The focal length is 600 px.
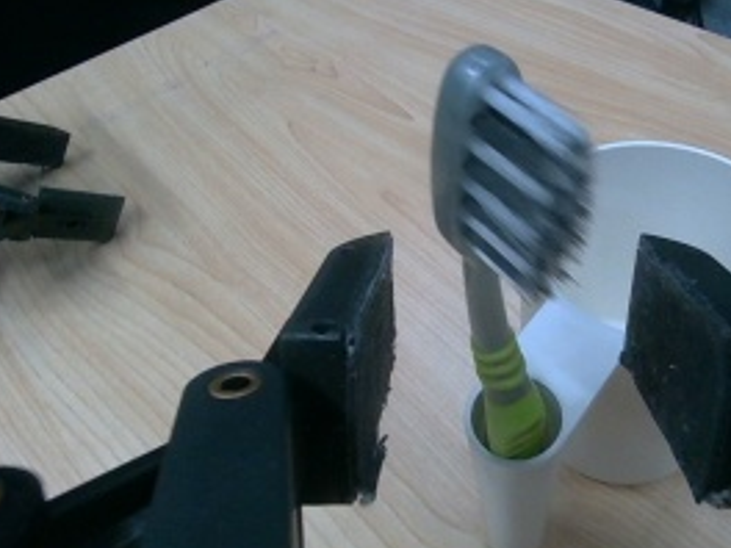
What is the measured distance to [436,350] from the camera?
254mm

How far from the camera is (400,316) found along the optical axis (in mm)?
269

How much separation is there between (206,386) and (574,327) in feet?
0.299

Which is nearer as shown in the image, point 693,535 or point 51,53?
point 693,535

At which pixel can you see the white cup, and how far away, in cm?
[699, 222], 18.0 cm

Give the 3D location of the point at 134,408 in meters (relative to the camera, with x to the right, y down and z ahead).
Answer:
(-0.093, 0.055, 0.263)

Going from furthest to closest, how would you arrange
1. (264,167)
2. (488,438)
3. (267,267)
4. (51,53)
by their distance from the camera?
(51,53), (264,167), (267,267), (488,438)

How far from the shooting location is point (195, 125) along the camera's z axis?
1.279ft

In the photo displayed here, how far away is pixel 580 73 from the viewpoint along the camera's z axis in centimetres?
36.3

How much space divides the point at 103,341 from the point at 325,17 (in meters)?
0.291

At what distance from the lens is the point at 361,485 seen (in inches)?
3.23

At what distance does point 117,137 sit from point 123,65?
87 millimetres

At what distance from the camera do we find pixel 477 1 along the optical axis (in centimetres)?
44.1

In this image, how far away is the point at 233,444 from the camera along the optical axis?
0.063m

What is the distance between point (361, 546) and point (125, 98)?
13.28 inches

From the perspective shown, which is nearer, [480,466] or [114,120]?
[480,466]

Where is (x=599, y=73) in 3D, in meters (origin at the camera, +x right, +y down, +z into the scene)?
(0.148, -0.128, 0.361)

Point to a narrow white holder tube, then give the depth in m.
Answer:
(513,488), 0.132 m

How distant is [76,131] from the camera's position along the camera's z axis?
0.405 meters
